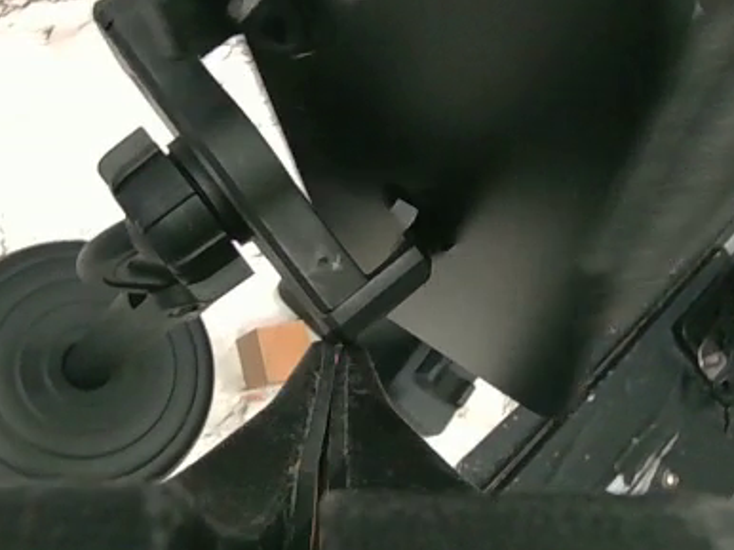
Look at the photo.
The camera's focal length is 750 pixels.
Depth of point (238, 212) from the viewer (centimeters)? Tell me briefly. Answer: Roughly 13.3 cm from the viewpoint.
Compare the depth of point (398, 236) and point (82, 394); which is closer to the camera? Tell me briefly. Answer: Point (398, 236), by the look of it.
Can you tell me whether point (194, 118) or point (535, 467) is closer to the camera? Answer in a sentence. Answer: Point (194, 118) is closest.
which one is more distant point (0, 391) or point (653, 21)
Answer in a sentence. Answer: That would be point (0, 391).
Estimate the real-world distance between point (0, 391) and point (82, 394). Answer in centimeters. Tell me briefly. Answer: About 3.0 cm, straight-line.
